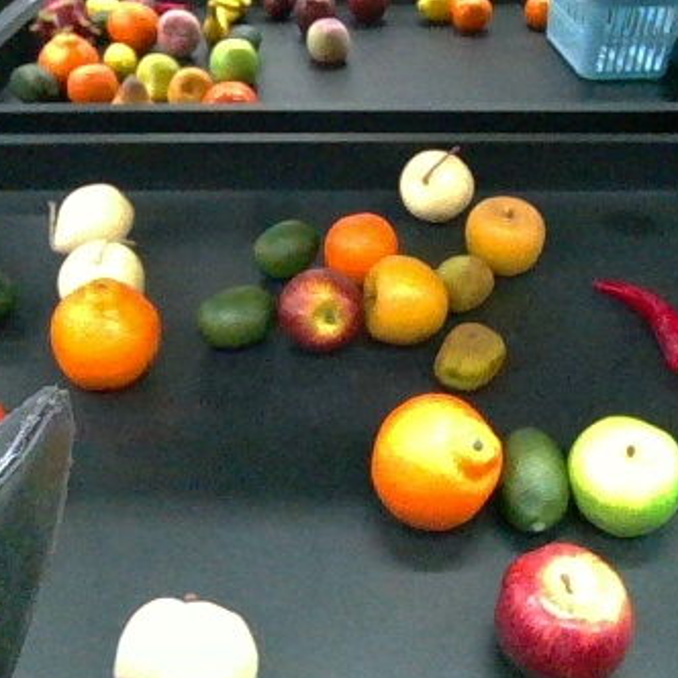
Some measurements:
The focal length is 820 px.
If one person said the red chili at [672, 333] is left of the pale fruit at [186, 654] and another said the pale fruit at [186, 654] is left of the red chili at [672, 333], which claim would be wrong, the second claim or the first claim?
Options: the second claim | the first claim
the first claim
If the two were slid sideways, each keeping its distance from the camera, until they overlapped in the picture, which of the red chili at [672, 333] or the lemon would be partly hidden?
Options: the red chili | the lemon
the lemon
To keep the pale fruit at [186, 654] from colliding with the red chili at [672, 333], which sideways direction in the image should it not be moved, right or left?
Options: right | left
right
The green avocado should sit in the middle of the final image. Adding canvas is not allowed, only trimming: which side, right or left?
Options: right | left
left
